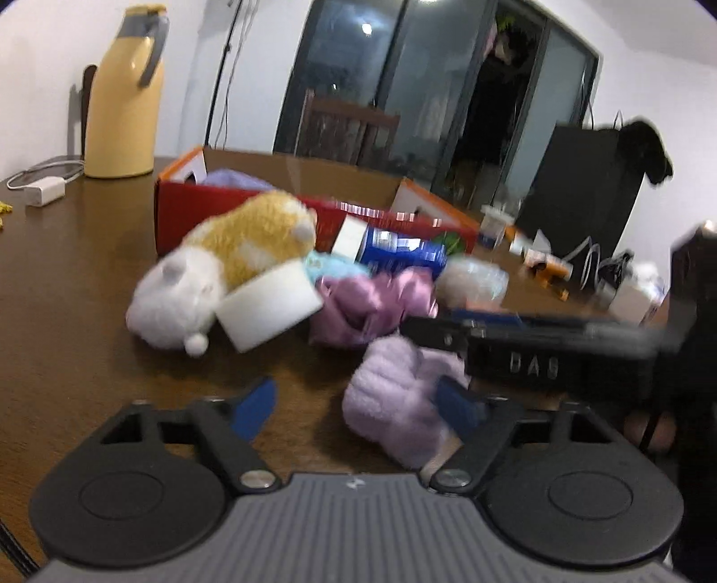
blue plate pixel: no blue plate in view
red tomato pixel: no red tomato in view
